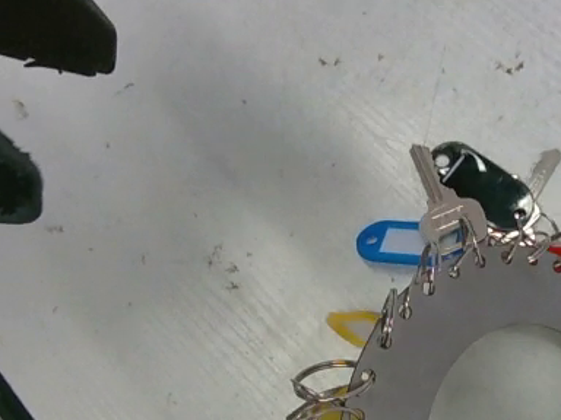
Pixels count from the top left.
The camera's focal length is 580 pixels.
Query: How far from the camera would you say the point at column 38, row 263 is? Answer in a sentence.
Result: In camera coordinates, the point at column 38, row 263 has a depth of 28.2cm.
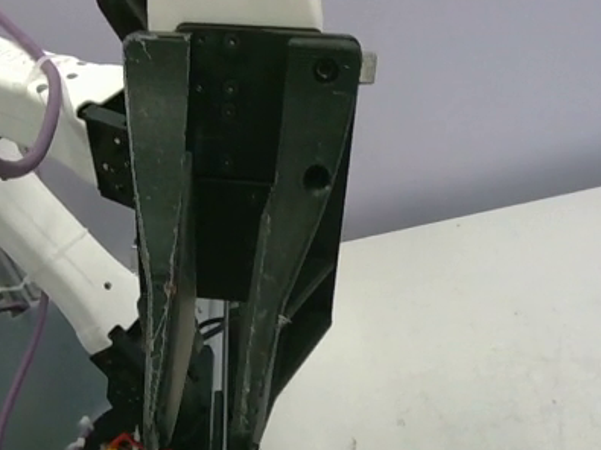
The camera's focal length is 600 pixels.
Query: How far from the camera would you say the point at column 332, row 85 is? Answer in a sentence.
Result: In camera coordinates, the point at column 332, row 85 has a depth of 17.1cm.
